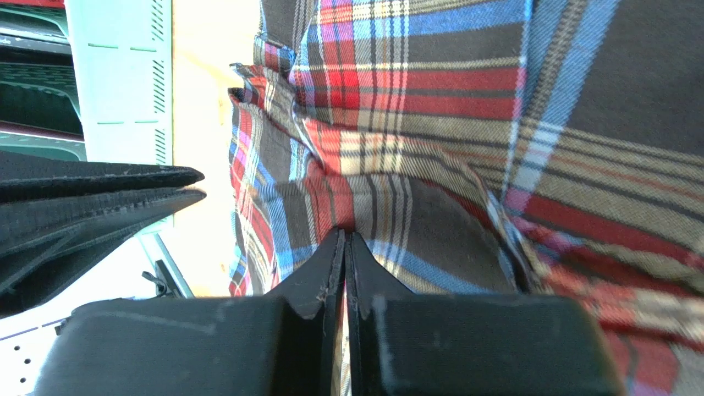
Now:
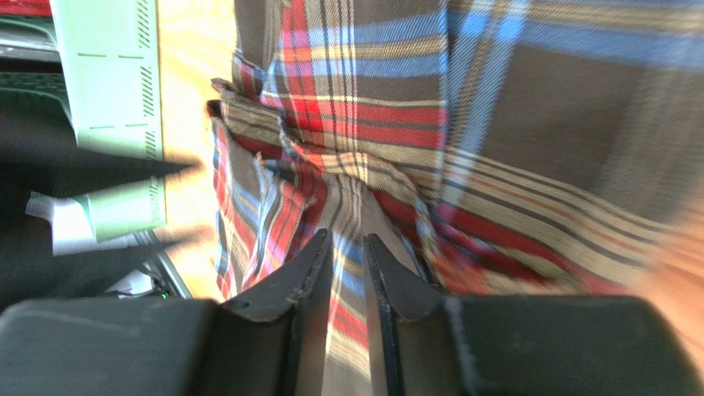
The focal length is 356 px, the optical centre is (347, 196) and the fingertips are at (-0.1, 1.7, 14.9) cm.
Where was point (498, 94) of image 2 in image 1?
[597, 50]
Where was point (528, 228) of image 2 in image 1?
[638, 216]
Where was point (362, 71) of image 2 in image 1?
[419, 28]
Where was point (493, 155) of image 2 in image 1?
[588, 126]
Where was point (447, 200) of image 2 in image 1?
[522, 185]
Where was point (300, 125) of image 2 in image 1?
[331, 102]
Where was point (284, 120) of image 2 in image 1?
[311, 98]
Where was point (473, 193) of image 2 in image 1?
[558, 175]
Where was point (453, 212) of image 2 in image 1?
[529, 199]
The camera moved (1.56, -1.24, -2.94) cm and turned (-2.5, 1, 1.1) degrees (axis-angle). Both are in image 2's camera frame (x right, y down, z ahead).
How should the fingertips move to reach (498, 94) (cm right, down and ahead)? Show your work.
Same point in image 1: (597, 50)
Lens distortion: small
Corrected for the turn = (597, 50) rotated by (2.5, -1, -1.1) degrees = (590, 29)
Disparity in x = 590 - 498 = 92 px
Pixels from centre = 590 - 347 = 243 px
Depth = (focal length · move right - pixels from centre · move ahead) / disparity = (356 · 1.56 - 243 · (-2.94)) / 92 = (555.36 - (-714.42)) / 92 = 1269.78 / 92 = 13.8 cm
Right of the camera = (x - centre x) · depth / focal length = (498 - 347) · 13.8 / 356 = 5.9 cm
Down from the camera = (y - centre y) · depth / focal length = (94 - 196) · 13.8 / 356 = -4.0 cm
From the fingertips = (right, down, depth) - fingertips = (5.9, -4.0, 13.8) - (-0.1, 1.7, 14.9) = (6.0, -5.7, -1.1) cm
Is that point where the fingertips would close? no
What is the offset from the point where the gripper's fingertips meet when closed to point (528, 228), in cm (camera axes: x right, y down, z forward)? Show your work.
Same point in image 1: (638, 216)
Lens distortion: small
Corrected for the turn = (638, 216) rotated by (2.5, -1, -1.1) degrees = (628, 195)
Disparity in x = 628 - 528 = 100 px
Pixels from centre = 628 - 347 = 281 px
Depth = (focal length · move right - pixels from centre · move ahead) / disparity = (356 · 1.56 - 281 · (-2.94)) / 100 = (555.36 - (-826.14)) / 100 = 1381.5 / 100 = 13.8 cm
Right of the camera = (x - centre x) · depth / focal length = (528 - 347) · 13.8 / 356 = 7.0 cm
Down from the camera = (y - centre y) · depth / focal length = (228 - 196) · 13.8 / 356 = 1.2 cm
From the fingertips = (right, down, depth) - fingertips = (7.0, 1.2, 13.8) - (-0.1, 1.7, 14.9) = (7.1, -0.5, -1.1) cm
Is that point where the fingertips would close? no
